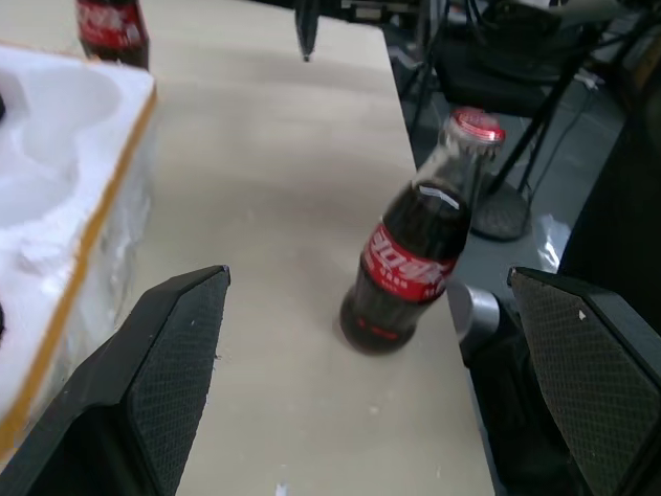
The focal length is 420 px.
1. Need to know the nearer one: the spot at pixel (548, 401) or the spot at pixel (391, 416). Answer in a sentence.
Checking the spot at pixel (548, 401) against the spot at pixel (391, 416), the one with less depth is the spot at pixel (548, 401).
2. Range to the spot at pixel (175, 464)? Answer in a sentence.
Seen from the camera, the spot at pixel (175, 464) lies at a depth of 68 millimeters.
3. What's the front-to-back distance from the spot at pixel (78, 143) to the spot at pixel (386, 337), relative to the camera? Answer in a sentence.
Relative to the camera, the spot at pixel (386, 337) is deeper than the spot at pixel (78, 143) by 42 millimeters.
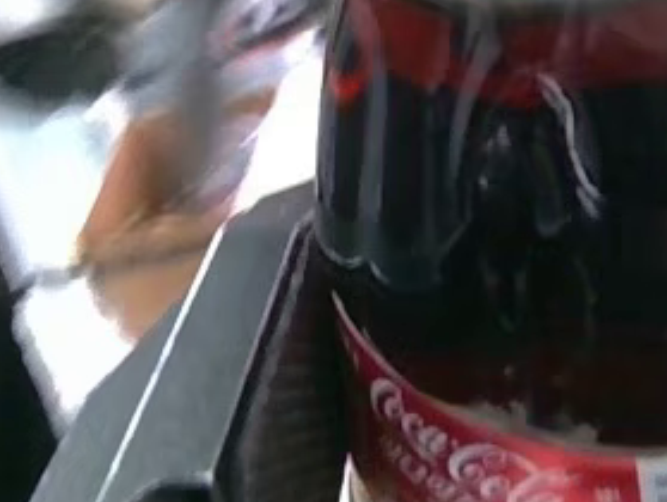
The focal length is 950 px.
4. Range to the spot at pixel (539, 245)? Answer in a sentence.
Seen from the camera, the spot at pixel (539, 245) lies at a depth of 61 millimeters.
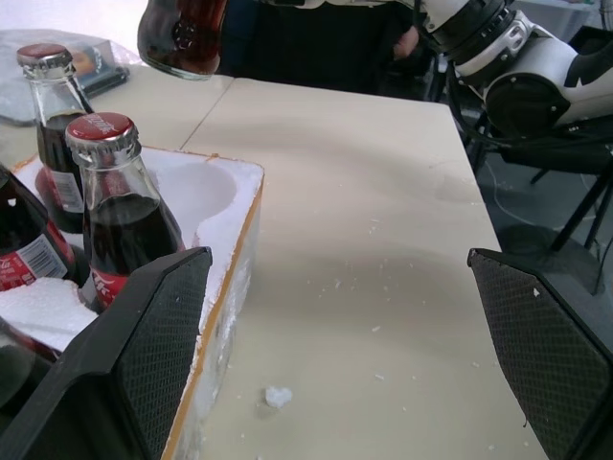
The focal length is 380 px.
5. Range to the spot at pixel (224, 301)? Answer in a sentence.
Seen from the camera, the spot at pixel (224, 301) lies at a depth of 223 millimeters.
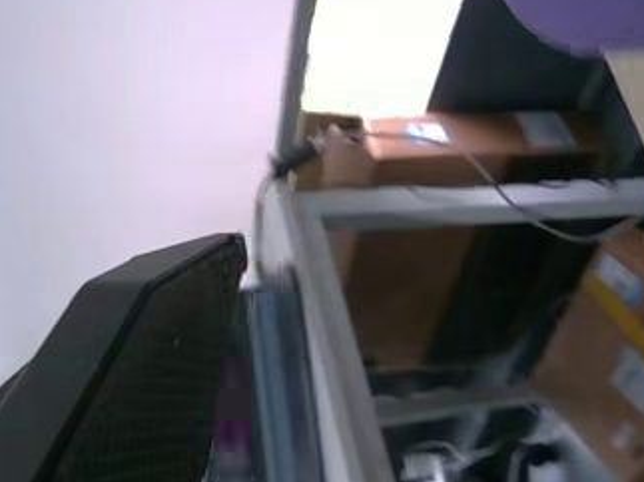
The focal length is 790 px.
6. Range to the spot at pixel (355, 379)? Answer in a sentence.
Seen from the camera, the spot at pixel (355, 379) lies at a depth of 863 millimeters.
